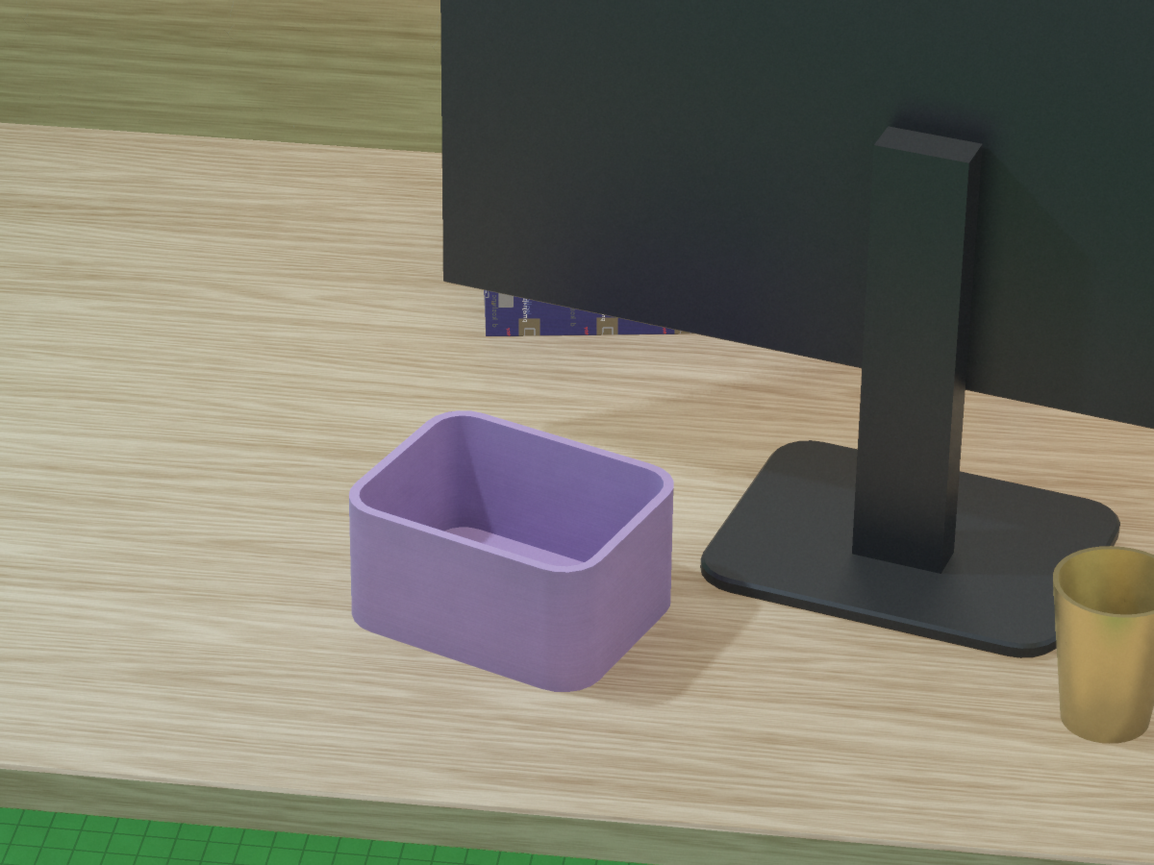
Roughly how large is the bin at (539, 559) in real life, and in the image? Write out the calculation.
Actual size ≈ 19.6 cm
Edge pixels: (349, 502), (670, 598)
Size in pixels = sqrt((670 - 349)^2 + (598 - 502)^2) = 335 px
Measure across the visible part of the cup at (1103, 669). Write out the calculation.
Actual size ≈ 10.8 cm
Edge pixels: (1103, 546), (1103, 742)
Size in pixels = 742 - 546 = 196 px
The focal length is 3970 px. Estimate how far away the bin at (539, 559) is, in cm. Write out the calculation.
Distance = focal length * actual size / size in pixels = 3970 * 19.6 / 335 = 232.3 cm
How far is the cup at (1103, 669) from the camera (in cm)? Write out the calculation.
Distance = focal length * actual size / size in pixels = 3970 * 10.8 / 196 = 218.8 cm
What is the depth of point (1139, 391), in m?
2.243
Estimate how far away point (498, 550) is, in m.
2.210
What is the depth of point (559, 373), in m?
2.536
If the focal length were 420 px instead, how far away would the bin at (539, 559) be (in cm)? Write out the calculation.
Distance = focal length * actual size / size in pixels = 420 * 19.6 / 335 = 24.6 cm
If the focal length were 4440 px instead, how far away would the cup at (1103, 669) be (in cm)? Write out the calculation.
Distance = focal length * actual size / size in pixels = 4440 * 10.8 / 196 = 244.7 cm
